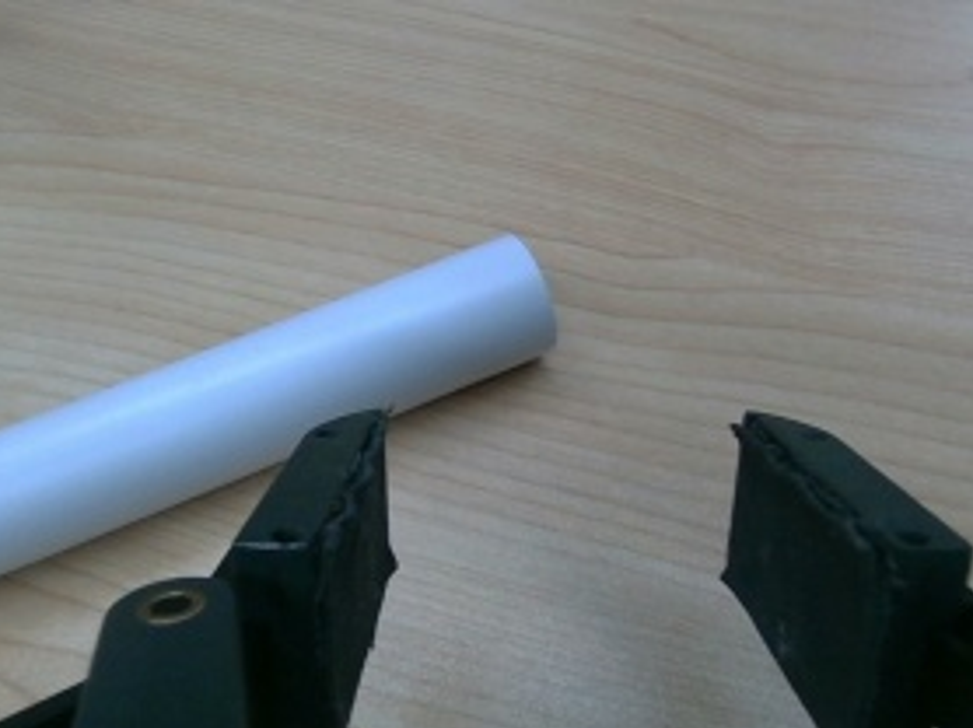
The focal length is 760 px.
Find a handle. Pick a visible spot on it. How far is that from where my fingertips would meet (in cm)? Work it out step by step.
Where the fingertips would meet: pixel (555, 478), depth: about 11.2 cm
Handle: pixel (155, 428), depth: about 14.0 cm
Ahead = object depth - fingertip depth = 14.0 - 11.2 = 2.8 cm
Right of the fingertips: about -7.1 cm
Down from the fingertips: about -0.7 cm
Straight-line distance = sqrt(ahead^2 + right^2 + down^2) = sqrt(2.8^2 + (-7.1)^2 + (-0.7)^2) = 7.7 cm
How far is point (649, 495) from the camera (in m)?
0.15
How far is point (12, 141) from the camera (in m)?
0.21
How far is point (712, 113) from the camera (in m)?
0.21
